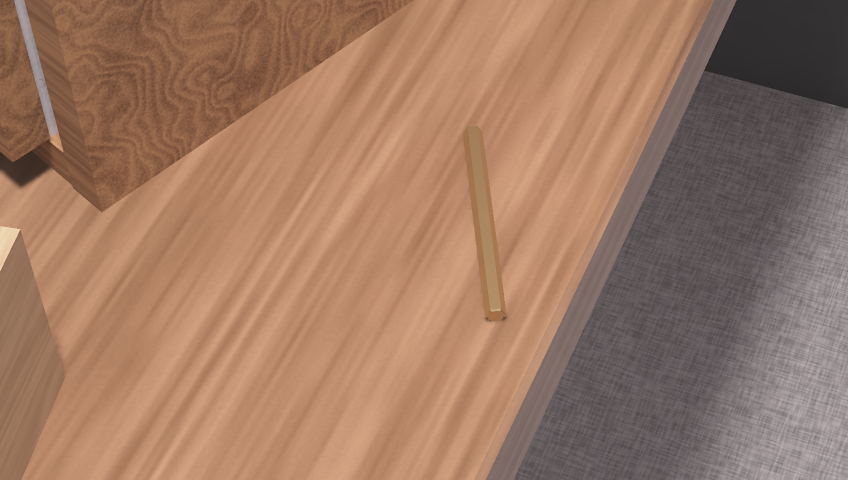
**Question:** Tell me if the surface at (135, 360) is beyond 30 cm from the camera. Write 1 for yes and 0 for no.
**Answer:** 1

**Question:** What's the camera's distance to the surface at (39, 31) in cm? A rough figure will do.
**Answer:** 42

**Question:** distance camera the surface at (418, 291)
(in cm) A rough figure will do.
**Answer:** 44

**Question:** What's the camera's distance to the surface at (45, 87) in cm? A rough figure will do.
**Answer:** 45

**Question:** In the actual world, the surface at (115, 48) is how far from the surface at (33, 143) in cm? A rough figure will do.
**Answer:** 4

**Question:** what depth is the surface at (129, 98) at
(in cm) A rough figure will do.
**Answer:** 45

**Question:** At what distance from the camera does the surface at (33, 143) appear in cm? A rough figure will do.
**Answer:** 46

